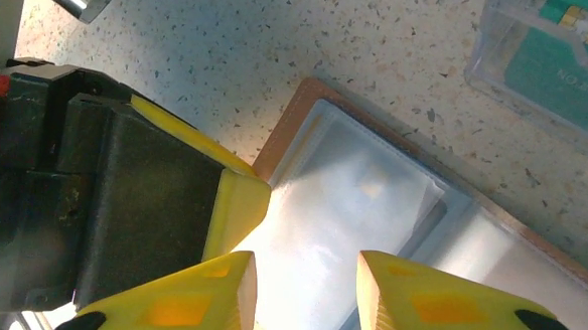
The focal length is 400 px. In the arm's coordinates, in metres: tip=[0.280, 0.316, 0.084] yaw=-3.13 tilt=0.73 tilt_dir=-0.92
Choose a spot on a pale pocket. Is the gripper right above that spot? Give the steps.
Pale pocket: pixel (349, 212)
Spot straight below the gripper: (381, 233)
Error right in the picture: about -0.013 m
Error up in the picture: about 0.007 m
Picture right, in the arm's axes = (cos(yaw), sin(yaw)) = (cos(-3.13), sin(-3.13)) = (-1.000, -0.012)
Picture up, in the arm's axes = (-sin(yaw), cos(yaw)) = (0.012, -1.000)
Move = error right * picture right + error up * picture up = -0.013 * (-1.000, -0.012) + 0.007 * (0.012, -1.000) = (0.013, -0.007) m
New position = tip + move = (0.280, 0.316) + (0.013, -0.007) = (0.293, 0.309) m
Length of the move = sqrt(0.013^2 + (-0.007)^2) = 0.015 m
Lined up (within 0.02 m)? 0.015 < 0.02, so yes
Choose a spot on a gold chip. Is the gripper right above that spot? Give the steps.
Gold chip: pixel (585, 26)
Spot straight below the gripper: (381, 233)
Error right in the picture: about 0.064 m
Error up in the picture: about 0.061 m
Picture right, in the arm's axes = (cos(yaw), sin(yaw)) = (cos(-3.13), sin(-3.13)) = (-1.000, -0.012)
Picture up, in the arm's axes = (-sin(yaw), cos(yaw)) = (0.012, -1.000)
Move = error right * picture right + error up * picture up = 0.064 * (-1.000, -0.012) + 0.061 * (0.012, -1.000) = (-0.063, -0.062) m
New position = tip + move = (0.280, 0.316) + (-0.063, -0.062) = (0.217, 0.254) m
Length of the move = sqrt((-0.063)^2 + (-0.062)^2) = 0.088 m
Lined up (within 0.02 m)? 0.088 >= 0.02, so no
